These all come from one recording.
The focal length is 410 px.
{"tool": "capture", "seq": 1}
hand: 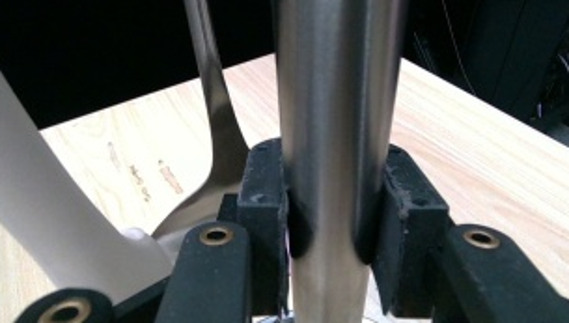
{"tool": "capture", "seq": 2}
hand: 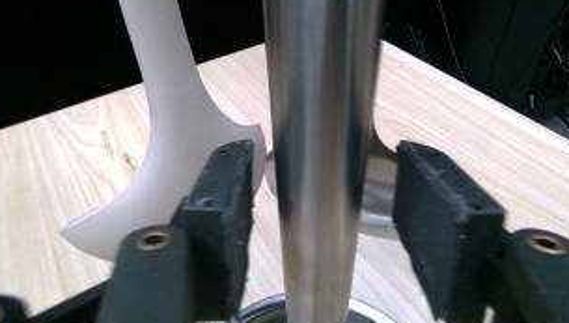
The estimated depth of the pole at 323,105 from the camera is 5.6 cm.
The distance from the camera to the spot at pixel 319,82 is 5.4 cm.
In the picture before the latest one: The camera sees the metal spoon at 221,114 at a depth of 11.1 cm.
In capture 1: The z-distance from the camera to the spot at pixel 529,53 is 112.2 cm.
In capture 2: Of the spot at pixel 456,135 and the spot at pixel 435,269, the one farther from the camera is the spot at pixel 456,135.
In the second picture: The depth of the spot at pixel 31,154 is 37.3 cm.
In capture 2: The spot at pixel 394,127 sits 38.0 cm from the camera.
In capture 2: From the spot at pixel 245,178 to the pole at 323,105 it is 3.3 cm.
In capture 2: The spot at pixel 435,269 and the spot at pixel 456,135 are 32.1 cm apart.
